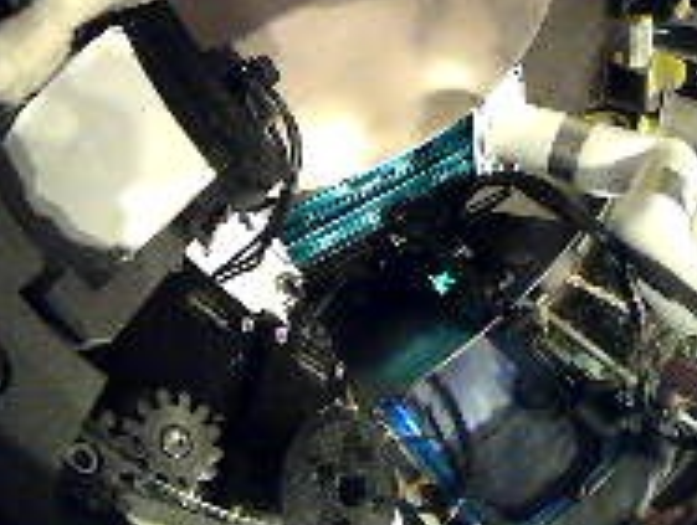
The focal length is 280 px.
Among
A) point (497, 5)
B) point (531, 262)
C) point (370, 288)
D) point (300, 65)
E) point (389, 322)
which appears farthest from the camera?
point (370, 288)

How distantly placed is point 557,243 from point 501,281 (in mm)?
126

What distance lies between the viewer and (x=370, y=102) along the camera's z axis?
0.720 feet

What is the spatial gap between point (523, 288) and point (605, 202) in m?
3.88

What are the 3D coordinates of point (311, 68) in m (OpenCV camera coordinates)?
(-0.030, -0.145, 0.180)

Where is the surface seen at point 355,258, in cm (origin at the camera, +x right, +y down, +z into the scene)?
(1.1, -0.5, 42.9)

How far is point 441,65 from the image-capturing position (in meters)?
0.22

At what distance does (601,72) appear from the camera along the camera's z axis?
62.59 inches

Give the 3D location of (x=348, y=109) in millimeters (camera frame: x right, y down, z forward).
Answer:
(0, -127, 215)

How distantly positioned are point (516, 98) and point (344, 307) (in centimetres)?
43.9

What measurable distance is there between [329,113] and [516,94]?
1.171ft

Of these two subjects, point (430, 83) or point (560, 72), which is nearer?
point (430, 83)

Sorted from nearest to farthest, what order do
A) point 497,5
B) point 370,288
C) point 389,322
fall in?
1. point 497,5
2. point 389,322
3. point 370,288

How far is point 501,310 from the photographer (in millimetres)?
295

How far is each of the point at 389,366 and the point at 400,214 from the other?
0.20 meters

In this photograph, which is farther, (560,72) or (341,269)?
(560,72)

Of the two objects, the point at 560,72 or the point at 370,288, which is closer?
the point at 370,288

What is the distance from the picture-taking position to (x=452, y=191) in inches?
17.24

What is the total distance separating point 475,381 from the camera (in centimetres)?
62.9

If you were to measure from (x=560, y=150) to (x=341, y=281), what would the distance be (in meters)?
0.35

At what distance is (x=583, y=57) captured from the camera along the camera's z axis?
4.443ft

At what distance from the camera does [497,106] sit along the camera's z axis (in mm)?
353

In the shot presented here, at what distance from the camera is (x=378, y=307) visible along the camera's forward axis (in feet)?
1.43
